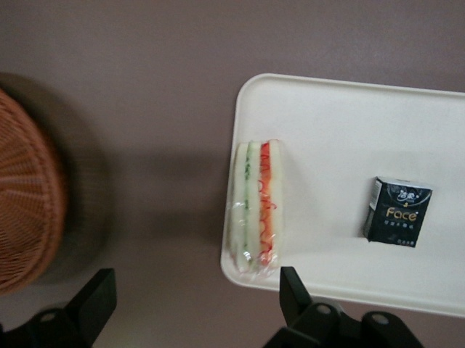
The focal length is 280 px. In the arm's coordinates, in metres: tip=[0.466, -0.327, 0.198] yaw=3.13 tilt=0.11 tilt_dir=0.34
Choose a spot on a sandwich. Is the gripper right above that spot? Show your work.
Sandwich: pixel (254, 208)
Going straight down, the gripper lands at: (237, 196)
Offset right in the image ≈ 0.020 m
Offset up in the image ≈ -0.010 m
Image right, in the arm's axes = (cos(yaw), sin(yaw)) = (cos(3.13), sin(3.13)) = (-1.000, 0.012)
Image up, in the arm's axes = (-sin(yaw), cos(yaw)) = (-0.012, -1.000)
Move = offset right * image right + offset up * image up = 0.020 * (-1.000, 0.012) + (-0.010) * (-0.012, -1.000) = (-0.020, 0.010) m
New position = tip + move = (0.466, -0.327) + (-0.020, 0.010) = (0.446, -0.317) m
Distance to move = sqrt((-0.020)^2 + 0.010^2) = 0.022 m
Lined up (within 0.02 m)? 0.022 >= 0.02, so no
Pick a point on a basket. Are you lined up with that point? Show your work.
Basket: pixel (25, 210)
Going straight down, the gripper lands at: (237, 196)
Offset right in the image ≈ -0.281 m
Offset up in the image ≈ -0.031 m
Image right, in the arm's axes = (cos(yaw), sin(yaw)) = (cos(3.13), sin(3.13)) = (-1.000, 0.012)
Image up, in the arm's axes = (-sin(yaw), cos(yaw)) = (-0.012, -1.000)
Move = offset right * image right + offset up * image up = -0.281 * (-1.000, 0.012) + (-0.031) * (-0.012, -1.000) = (0.281, 0.028) m
New position = tip + move = (0.466, -0.327) + (0.281, 0.028) = (0.747, -0.299) m
Distance to move = sqrt(0.281^2 + 0.028^2) = 0.282 m
Lined up (within 0.02 m)? 0.282 >= 0.02, so no
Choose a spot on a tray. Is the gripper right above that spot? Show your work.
Tray: pixel (341, 116)
Going straight down, the gripper lands at: (237, 196)
Offset right in the image ≈ 0.116 m
Offset up in the image ≈ 0.086 m
Image right, in the arm's axes = (cos(yaw), sin(yaw)) = (cos(3.13), sin(3.13)) = (-1.000, 0.012)
Image up, in the arm's axes = (-sin(yaw), cos(yaw)) = (-0.012, -1.000)
Move = offset right * image right + offset up * image up = 0.116 * (-1.000, 0.012) + 0.086 * (-0.012, -1.000) = (-0.117, -0.085) m
New position = tip + move = (0.466, -0.327) + (-0.117, -0.085) = (0.349, -0.412) m
Distance to move = sqrt((-0.117)^2 + (-0.085)^2) = 0.145 m
Lined up (within 0.02 m)? 0.145 >= 0.02, so no
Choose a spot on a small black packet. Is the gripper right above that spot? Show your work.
Small black packet: pixel (397, 212)
Going straight down, the gripper lands at: (237, 196)
Offset right in the image ≈ 0.177 m
Offset up in the image ≈ -0.017 m
Image right, in the arm's axes = (cos(yaw), sin(yaw)) = (cos(3.13), sin(3.13)) = (-1.000, 0.012)
Image up, in the arm's axes = (-sin(yaw), cos(yaw)) = (-0.012, -1.000)
Move = offset right * image right + offset up * image up = 0.177 * (-1.000, 0.012) + (-0.017) * (-0.012, -1.000) = (-0.177, 0.019) m
New position = tip + move = (0.466, -0.327) + (-0.177, 0.019) = (0.289, -0.308) m
Distance to move = sqrt((-0.177)^2 + 0.019^2) = 0.178 m
Lined up (within 0.02 m)? 0.178 >= 0.02, so no
